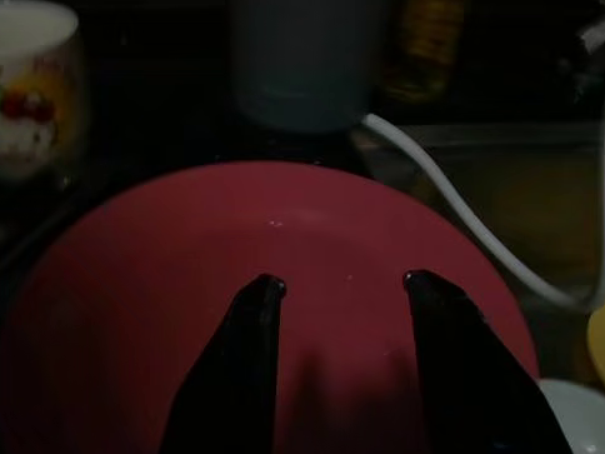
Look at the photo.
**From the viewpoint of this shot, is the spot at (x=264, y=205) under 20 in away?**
Yes

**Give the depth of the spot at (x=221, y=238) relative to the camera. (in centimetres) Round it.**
28 cm

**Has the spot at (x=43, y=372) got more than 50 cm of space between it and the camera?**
No

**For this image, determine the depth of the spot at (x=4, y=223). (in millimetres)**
262 mm

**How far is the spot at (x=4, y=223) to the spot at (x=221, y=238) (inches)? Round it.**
4 in

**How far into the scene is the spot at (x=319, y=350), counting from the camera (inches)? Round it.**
9 in

